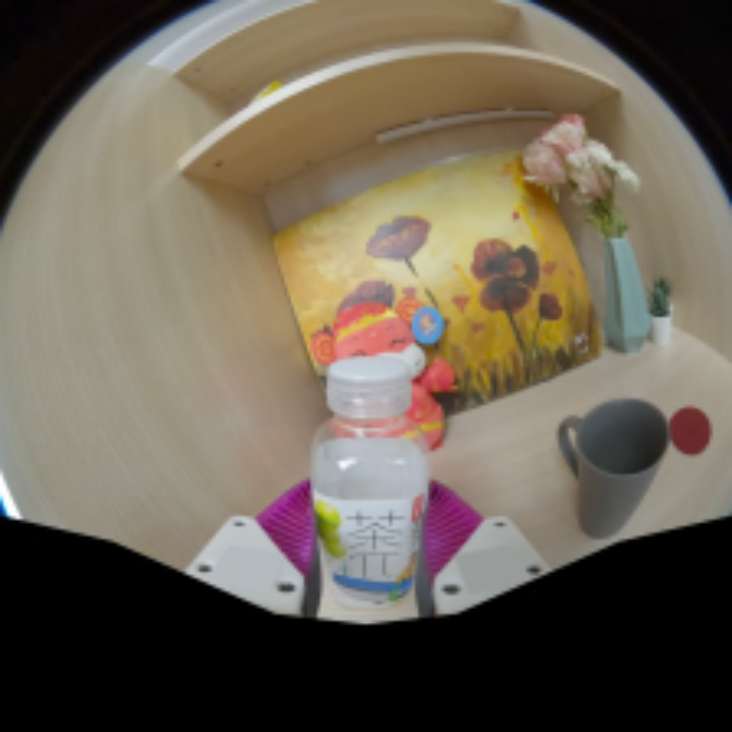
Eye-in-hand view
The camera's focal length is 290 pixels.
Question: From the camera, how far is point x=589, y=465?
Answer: approximately 0.135 m

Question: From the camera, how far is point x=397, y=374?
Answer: approximately 0.107 m

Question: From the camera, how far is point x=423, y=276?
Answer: approximately 0.424 m

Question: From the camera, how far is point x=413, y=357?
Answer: approximately 0.361 m

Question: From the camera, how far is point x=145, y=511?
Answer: approximately 0.132 m

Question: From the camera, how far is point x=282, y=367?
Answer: approximately 0.395 m

